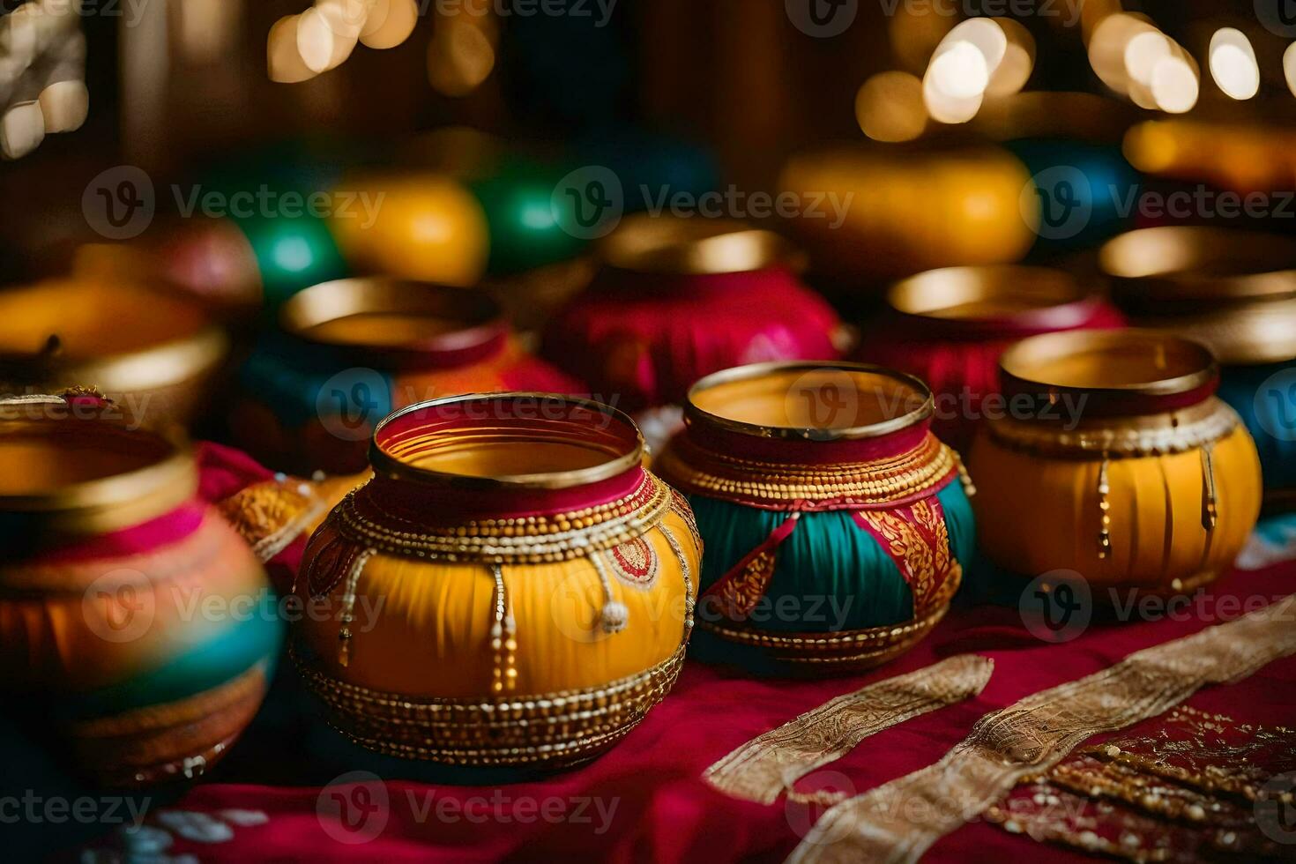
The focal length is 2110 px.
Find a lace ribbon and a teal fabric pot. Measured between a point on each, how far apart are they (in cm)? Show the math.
Lace ribbon: at (843, 726), depth: about 80.3 cm
Teal fabric pot: at (818, 518), depth: about 82.0 cm
Offset across the image: about 7.9 cm
Depth offset = 82.0 - 80.3 = 1.7 cm
Distance = sqrt(offset across the image^2 + depth offset^2) = sqrt(7.9^2 + 1.7^2) = 8.1 cm
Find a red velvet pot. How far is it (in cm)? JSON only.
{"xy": [687, 311], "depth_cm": 96.3}
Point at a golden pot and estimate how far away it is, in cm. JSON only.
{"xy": [501, 584], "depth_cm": 72.0}
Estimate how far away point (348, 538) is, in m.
0.75
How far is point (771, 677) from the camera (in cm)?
84.9
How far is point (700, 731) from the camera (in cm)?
79.6
